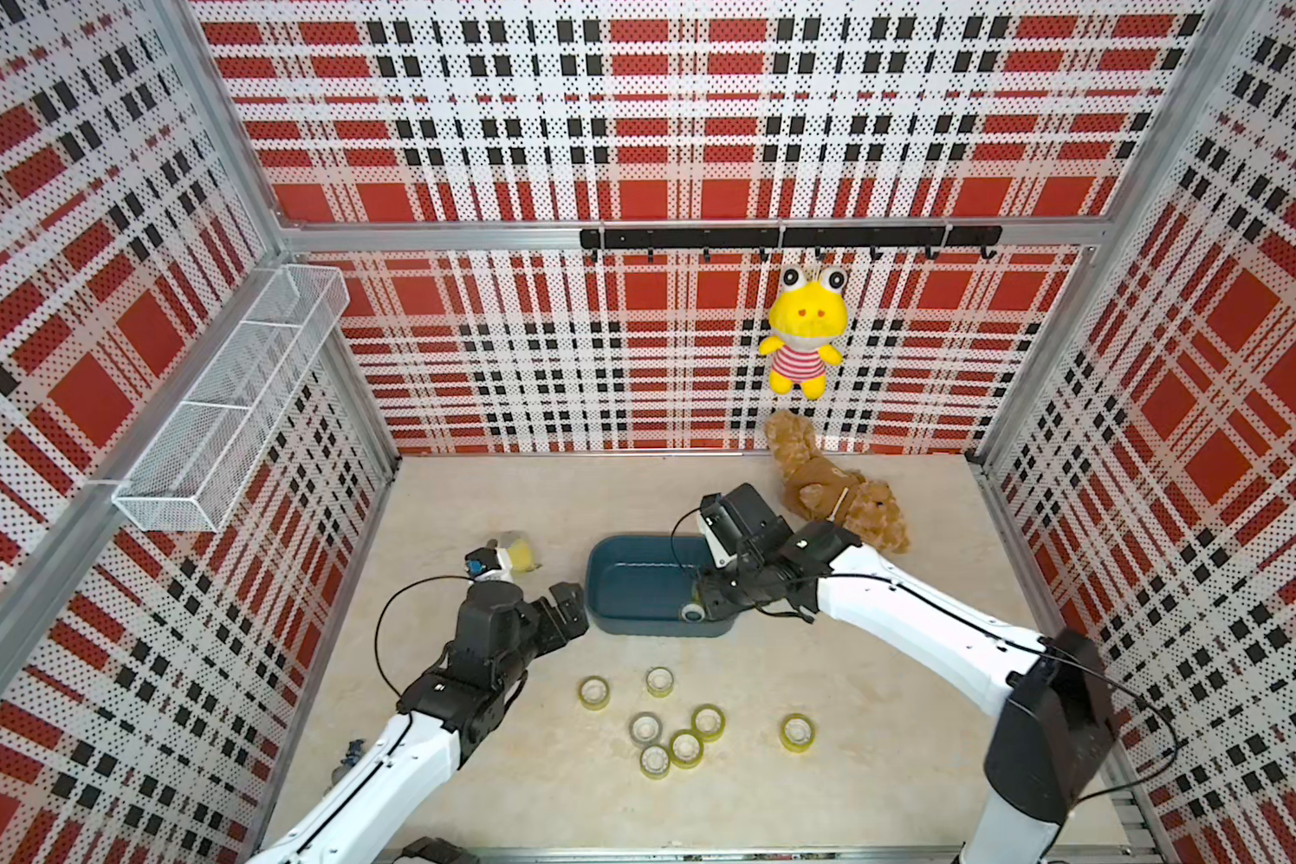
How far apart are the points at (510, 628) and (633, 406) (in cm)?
66.9
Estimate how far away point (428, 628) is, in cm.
62.2
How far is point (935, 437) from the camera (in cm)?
124.9
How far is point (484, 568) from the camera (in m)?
0.737
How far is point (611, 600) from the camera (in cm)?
103.3
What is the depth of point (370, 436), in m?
1.194
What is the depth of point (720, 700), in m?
0.924
